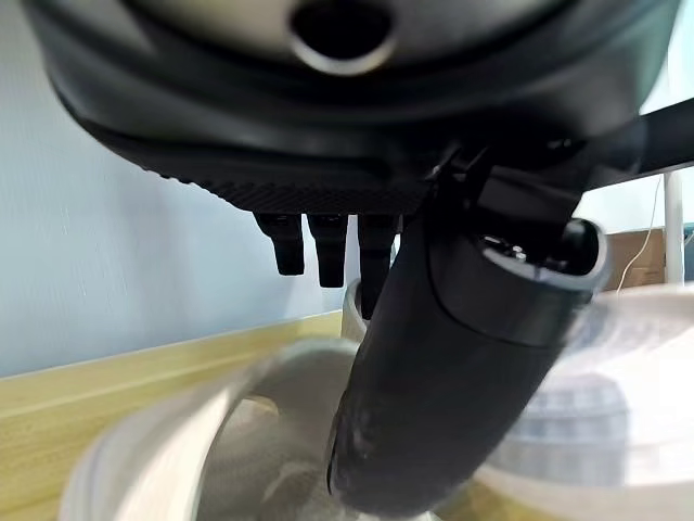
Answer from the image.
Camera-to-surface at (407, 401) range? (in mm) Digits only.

75

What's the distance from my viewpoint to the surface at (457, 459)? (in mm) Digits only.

82

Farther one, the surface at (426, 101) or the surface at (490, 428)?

surface at (490, 428)

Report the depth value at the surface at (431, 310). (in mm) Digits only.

63

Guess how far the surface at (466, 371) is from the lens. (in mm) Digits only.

65

